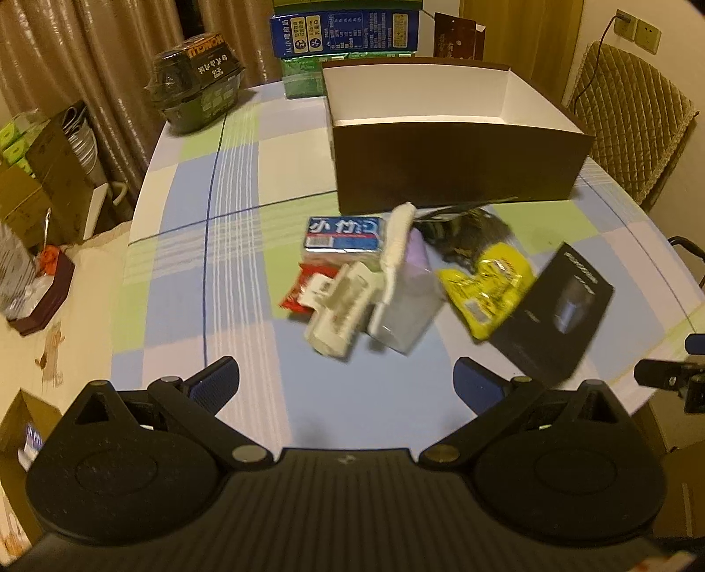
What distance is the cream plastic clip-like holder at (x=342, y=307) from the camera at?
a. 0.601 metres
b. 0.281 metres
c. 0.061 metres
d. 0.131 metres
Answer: b.
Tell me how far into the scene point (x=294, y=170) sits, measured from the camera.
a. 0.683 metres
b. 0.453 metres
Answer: b.
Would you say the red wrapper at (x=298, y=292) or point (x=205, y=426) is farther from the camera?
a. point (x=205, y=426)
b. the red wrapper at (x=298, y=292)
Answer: b.
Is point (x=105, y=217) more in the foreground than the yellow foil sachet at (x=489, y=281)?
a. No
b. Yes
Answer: a.
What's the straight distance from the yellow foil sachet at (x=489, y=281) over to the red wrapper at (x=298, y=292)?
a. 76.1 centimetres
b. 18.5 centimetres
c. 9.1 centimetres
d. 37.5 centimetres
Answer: b.
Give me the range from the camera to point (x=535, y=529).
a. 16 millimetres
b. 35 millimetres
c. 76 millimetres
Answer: b.
